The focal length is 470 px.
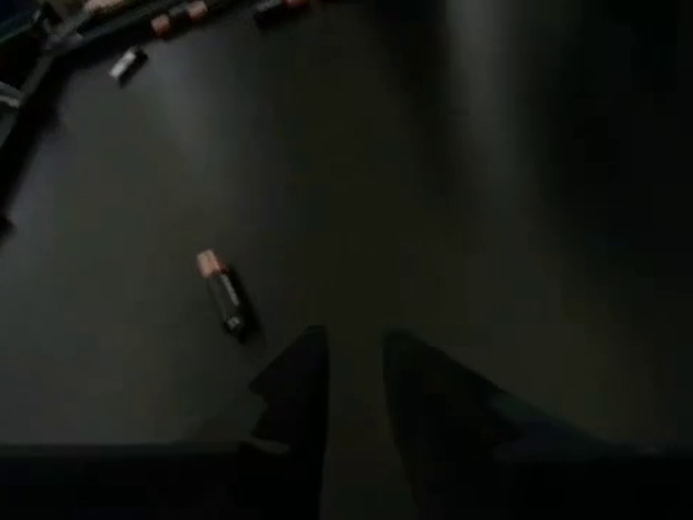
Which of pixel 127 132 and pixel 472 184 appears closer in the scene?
pixel 472 184

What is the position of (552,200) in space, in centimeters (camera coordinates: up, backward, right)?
(2.6, -21.0, 8.9)

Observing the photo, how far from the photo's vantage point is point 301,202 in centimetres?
25.9

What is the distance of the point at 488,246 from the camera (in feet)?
0.678

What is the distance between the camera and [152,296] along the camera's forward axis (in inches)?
10.14

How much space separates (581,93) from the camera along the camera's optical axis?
237 mm

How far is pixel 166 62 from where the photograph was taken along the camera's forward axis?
417 mm

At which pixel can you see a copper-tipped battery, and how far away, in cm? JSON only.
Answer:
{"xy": [221, 291], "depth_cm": 23.0}

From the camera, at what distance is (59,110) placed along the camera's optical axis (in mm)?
444

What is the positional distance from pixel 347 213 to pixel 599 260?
0.115 meters

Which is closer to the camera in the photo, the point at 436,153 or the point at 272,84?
the point at 436,153

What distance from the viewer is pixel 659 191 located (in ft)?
0.644

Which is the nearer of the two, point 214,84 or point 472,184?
point 472,184

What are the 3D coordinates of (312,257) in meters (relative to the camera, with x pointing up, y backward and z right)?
(0.001, -0.235, -0.017)

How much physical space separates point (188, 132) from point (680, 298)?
1.009 ft

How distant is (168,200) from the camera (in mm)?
302

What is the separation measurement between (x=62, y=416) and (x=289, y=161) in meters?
0.188

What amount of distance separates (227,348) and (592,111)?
0.207 metres
